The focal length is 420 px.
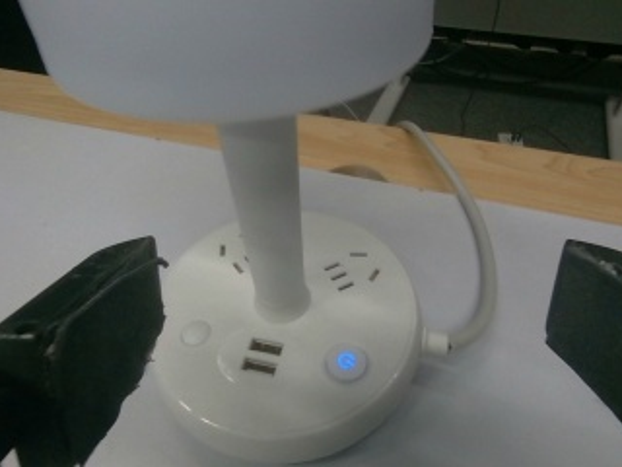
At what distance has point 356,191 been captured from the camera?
0.279 meters

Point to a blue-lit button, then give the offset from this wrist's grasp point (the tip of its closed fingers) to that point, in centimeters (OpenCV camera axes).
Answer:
[343, 362], offset (0.4, 4.3, 4.9)

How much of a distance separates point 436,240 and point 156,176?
19.3 cm

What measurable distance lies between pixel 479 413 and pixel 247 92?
16.6 centimetres

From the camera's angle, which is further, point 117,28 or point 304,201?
point 304,201

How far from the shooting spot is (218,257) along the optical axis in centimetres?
20.2

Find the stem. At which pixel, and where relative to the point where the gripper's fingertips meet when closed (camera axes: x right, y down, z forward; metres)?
(265, 222), offset (-0.024, -0.010, 0.026)

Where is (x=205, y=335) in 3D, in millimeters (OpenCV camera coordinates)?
(-44, 42, 173)

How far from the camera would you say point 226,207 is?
10.69 inches

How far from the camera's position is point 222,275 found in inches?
7.66

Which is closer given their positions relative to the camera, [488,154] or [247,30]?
[247,30]

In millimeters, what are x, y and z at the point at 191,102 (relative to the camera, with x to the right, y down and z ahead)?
(-20, -22, 72)

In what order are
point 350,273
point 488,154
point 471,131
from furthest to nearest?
point 471,131 > point 488,154 > point 350,273

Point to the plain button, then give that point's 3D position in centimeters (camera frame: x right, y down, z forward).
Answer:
(195, 331), at (-4.8, 4.1, 17.5)

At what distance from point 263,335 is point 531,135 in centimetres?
153.2

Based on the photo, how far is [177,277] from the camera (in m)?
0.195

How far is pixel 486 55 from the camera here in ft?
6.055

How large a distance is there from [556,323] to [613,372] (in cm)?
1.3

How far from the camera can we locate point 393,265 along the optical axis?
196 millimetres

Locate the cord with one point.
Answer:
(486,265)

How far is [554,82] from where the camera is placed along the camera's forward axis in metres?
1.671
